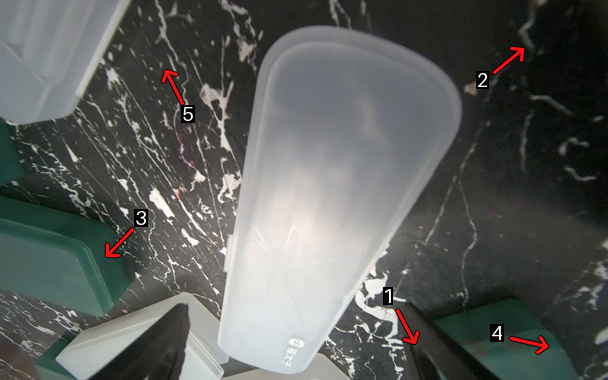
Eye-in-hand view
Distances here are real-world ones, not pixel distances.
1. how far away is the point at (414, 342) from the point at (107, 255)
0.192 meters
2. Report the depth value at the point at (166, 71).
0.099 meters
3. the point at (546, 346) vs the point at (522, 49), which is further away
the point at (546, 346)
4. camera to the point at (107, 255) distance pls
0.150 meters
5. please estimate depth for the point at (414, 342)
0.086 meters
